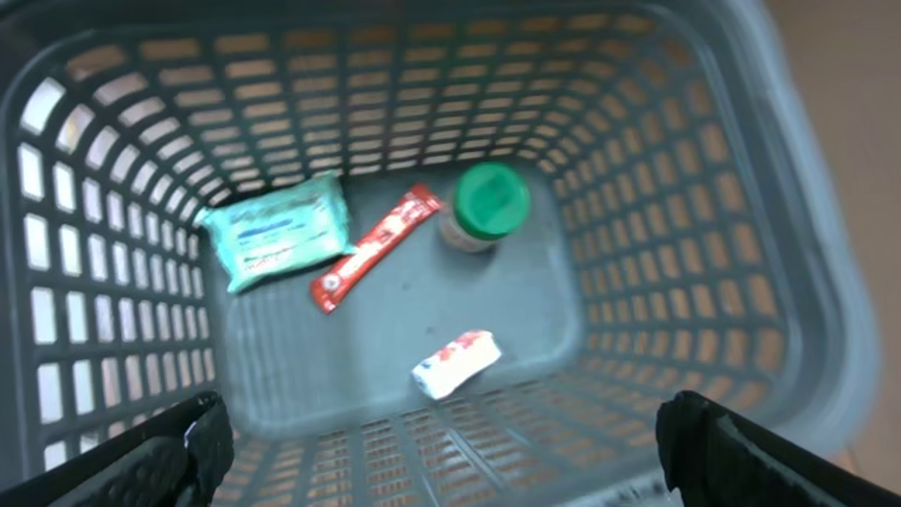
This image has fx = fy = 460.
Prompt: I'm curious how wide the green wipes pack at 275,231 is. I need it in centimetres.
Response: That'd be about 7.1 cm.

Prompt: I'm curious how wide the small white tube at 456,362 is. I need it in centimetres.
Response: That'd be about 3.7 cm.

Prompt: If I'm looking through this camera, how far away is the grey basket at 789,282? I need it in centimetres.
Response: Approximately 26.9 cm.

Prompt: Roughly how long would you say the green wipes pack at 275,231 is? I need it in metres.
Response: I'd put the green wipes pack at 275,231 at 0.119 m.

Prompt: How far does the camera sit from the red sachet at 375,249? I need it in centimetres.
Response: Estimated at 43.8 cm.

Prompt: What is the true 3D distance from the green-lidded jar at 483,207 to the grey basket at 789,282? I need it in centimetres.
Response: 22.0 cm or so.

